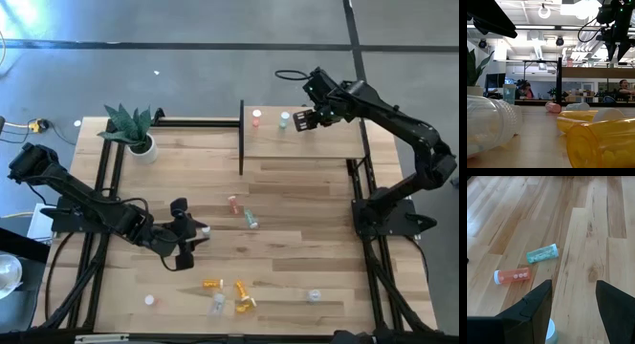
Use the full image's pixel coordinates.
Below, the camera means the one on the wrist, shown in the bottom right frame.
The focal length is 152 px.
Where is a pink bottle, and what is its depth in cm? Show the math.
Location: (512, 276)
Endpoints: (494, 277), (530, 274)
Apparent size = √((530 − 494)² + (277 − 274)²) = 36 px
True size ≈ 6.4 cm
Depth = focal length × true size ÷ apparent size = 152 × 6.4 ÷ 36 = 27.0 cm
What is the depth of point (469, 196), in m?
0.48
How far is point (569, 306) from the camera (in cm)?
25.3
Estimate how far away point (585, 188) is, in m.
0.45
